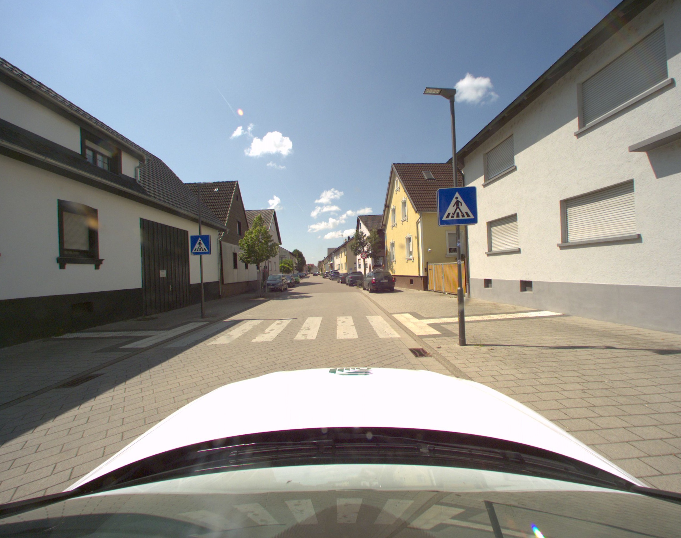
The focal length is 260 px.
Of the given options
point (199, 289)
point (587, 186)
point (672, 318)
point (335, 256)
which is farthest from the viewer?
point (335, 256)

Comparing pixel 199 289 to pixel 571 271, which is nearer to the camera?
pixel 571 271

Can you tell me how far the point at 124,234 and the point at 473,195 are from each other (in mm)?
11738

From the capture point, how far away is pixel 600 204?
6415 mm

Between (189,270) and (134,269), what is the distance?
12.3 feet

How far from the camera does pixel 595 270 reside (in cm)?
646

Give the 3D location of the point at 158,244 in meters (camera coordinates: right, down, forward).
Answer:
(-8.00, -1.06, 11.68)

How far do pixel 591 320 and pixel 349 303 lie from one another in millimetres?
8590

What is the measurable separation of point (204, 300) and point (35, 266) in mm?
8696

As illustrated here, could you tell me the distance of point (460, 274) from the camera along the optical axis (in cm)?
1322

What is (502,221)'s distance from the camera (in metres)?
10.1

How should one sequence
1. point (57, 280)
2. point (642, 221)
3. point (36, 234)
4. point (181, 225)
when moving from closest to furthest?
point (642, 221)
point (36, 234)
point (57, 280)
point (181, 225)

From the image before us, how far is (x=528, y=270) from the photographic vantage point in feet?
28.5

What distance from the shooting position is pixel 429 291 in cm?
1642

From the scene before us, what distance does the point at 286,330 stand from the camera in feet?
23.6

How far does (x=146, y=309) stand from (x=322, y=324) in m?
8.16

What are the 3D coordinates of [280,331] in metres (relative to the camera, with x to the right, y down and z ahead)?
(-1.62, 1.66, 7.06)

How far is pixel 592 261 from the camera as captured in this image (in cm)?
654

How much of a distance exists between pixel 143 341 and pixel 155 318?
4600 millimetres

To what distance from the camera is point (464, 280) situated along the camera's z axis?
12918 mm

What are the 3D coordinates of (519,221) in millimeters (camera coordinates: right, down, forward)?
(6286, -1629, 8987)

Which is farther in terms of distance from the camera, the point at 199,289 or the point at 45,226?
the point at 199,289

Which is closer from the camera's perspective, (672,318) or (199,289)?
(672,318)
